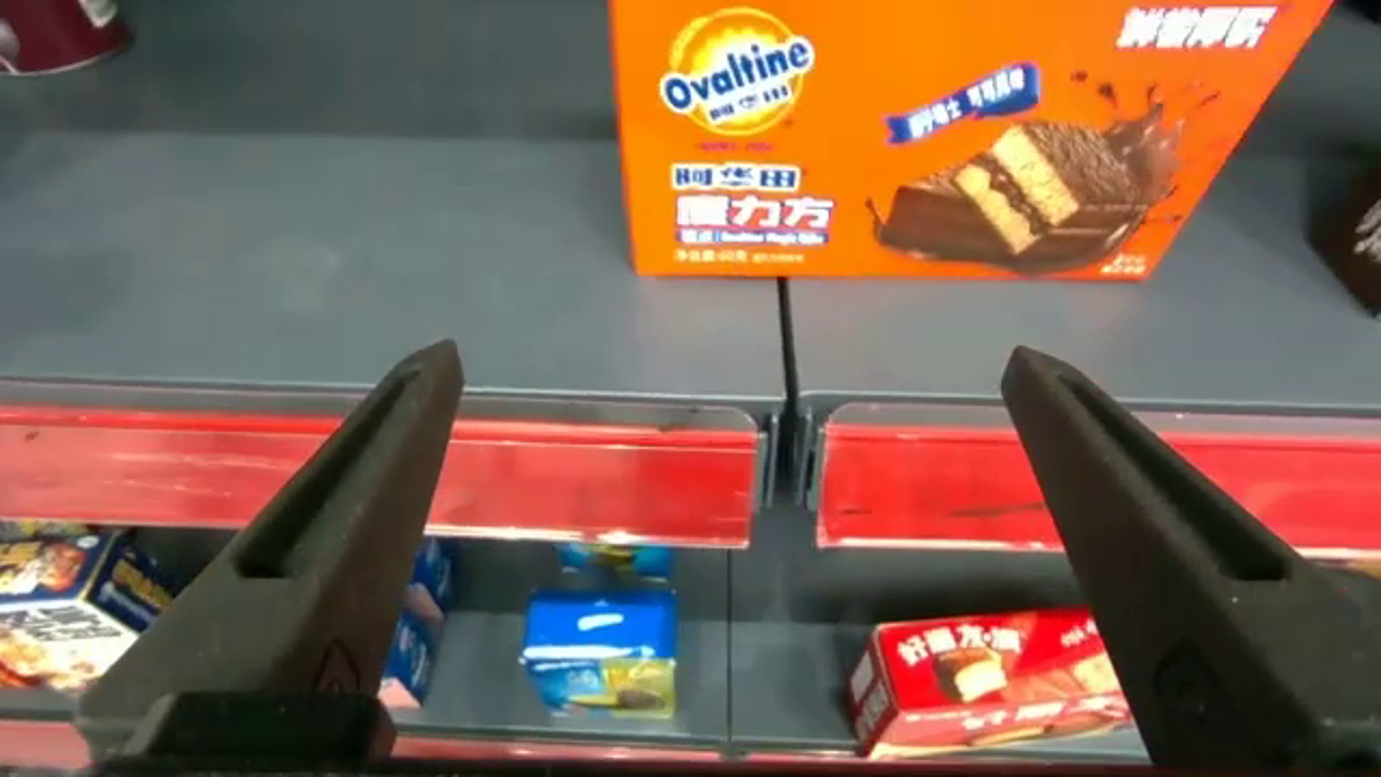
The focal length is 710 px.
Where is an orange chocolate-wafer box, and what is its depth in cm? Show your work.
Location: (948, 130)
Opposite edges: (620, 141), (1239, 141)
Size in the image = 1239 - 620 = 619 px
Physical size: about 17.9 cm
Distance = focal length * physical size / size in the image = 710 * 17.9 / 619 = 20.5 cm
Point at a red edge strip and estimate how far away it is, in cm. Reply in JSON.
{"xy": [939, 480], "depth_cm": 21.2}
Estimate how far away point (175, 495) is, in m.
0.229
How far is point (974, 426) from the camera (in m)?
0.207
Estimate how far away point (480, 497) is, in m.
0.227
